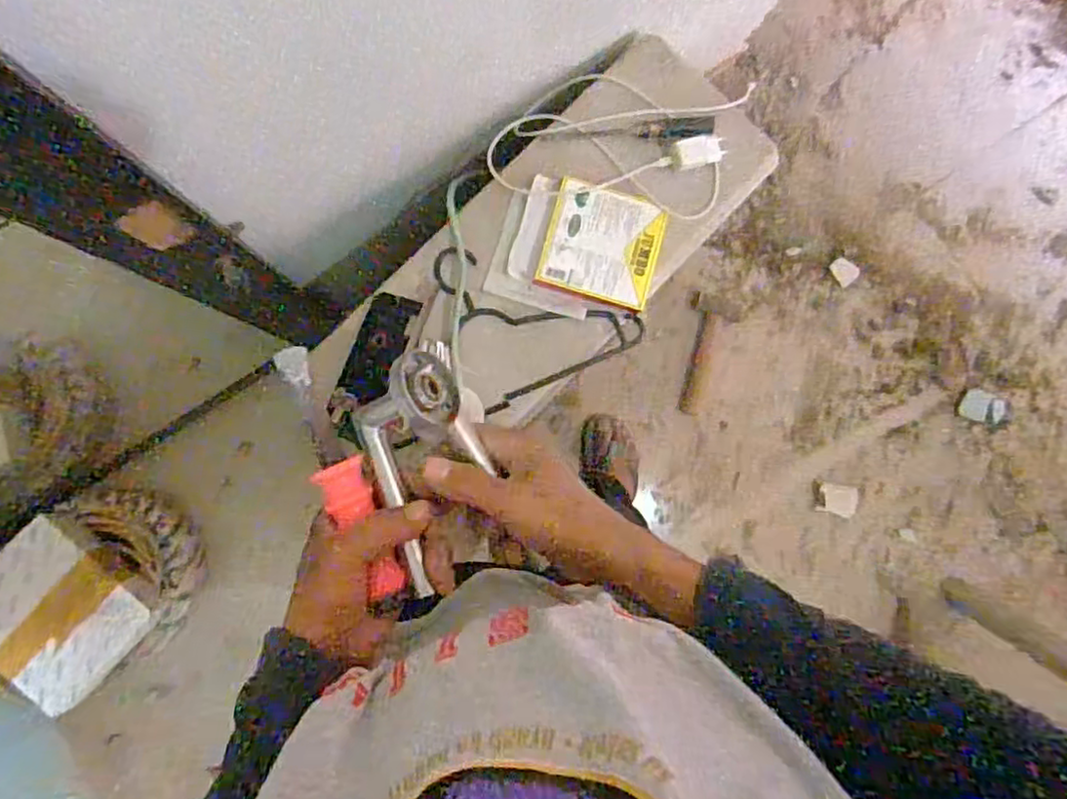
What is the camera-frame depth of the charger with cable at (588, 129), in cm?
85.7
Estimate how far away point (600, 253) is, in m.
0.806
